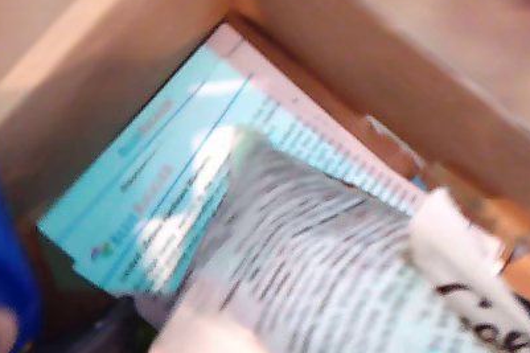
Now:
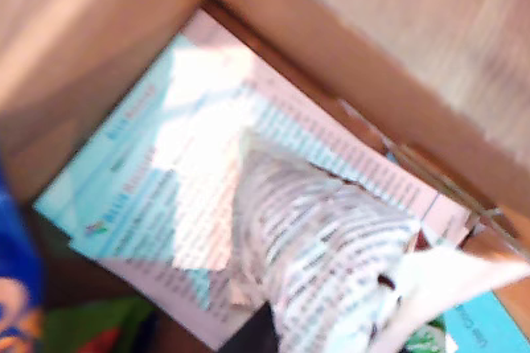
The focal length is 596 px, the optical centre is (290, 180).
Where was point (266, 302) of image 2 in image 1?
moved
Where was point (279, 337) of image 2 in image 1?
moved
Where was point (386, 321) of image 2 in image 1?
moved
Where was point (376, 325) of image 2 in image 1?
moved
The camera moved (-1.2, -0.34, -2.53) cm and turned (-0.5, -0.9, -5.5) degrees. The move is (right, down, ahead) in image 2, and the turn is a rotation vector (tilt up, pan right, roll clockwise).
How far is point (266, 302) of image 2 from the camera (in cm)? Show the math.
In image 1: it moved, so can't triangulate
Depth ≈ 12.4 cm
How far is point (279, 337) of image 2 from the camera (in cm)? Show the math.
In image 1: it moved, so can't triangulate
Depth ≈ 10.7 cm
